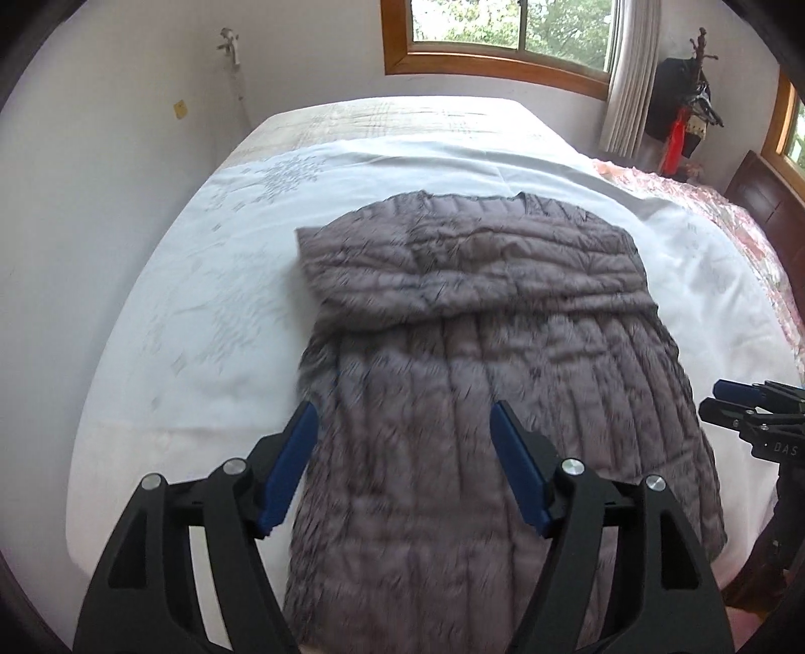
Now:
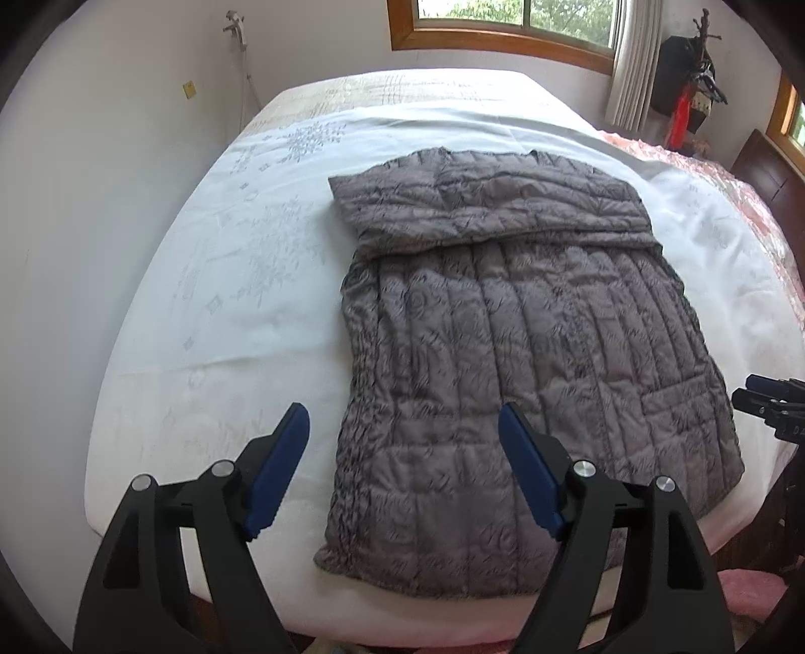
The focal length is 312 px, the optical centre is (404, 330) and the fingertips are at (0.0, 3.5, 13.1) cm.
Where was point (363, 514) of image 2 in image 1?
[317, 601]
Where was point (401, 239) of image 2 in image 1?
[362, 315]
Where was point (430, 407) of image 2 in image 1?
[384, 506]
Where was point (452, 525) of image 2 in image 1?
[404, 617]
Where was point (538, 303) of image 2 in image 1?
[511, 391]
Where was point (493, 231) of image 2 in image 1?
[467, 304]
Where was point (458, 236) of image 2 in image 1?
[426, 311]
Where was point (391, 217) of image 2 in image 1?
[354, 286]
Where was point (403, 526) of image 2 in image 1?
[356, 615]
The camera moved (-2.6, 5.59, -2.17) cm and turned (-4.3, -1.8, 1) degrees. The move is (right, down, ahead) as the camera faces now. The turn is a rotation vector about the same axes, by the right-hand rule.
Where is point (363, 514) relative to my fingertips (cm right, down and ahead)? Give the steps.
Same point in image 1: (317, 601)
Lens distortion: too large to triangulate
Depth by eye ≈ 19.4 cm
Right of the camera ≈ -2.9 cm
Down from the camera ≈ 13.2 cm
From the fingertips = (right, down, depth) - fingertips = (-2.9, 13.2, 19.4) - (0.0, 3.5, 13.1) = (-2.9, 9.7, 6.3) cm
If I closed now, would that point be between the fingertips? no
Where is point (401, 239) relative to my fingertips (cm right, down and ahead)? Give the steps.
Same point in image 1: (362, 315)
Lens distortion: small
With the camera's turn undone = (362, 315) rotated by (4.3, 1.8, -1) degrees = (371, 292)
Shift in y = 292 - 239 = 53 px
Pixels from centre = 292 - 330 = -38 px
Depth = (focal length * move down - pixels from centre * move ahead) / shift = (312 * 5.59 - (-38) * (-2.17)) / 53 = (1744.08 - 82.46) / 53 = 1661.62 / 53 = 31.4 cm
Right of the camera ≈ -0.4 cm
Down from the camera ≈ -9.5 cm
From the fingertips = (right, down, depth) - fingertips = (-0.4, -9.5, 31.4) - (0.0, 3.5, 13.1) = (-0.4, -13.0, 18.3) cm
If I closed now, would that point be between the fingertips? no
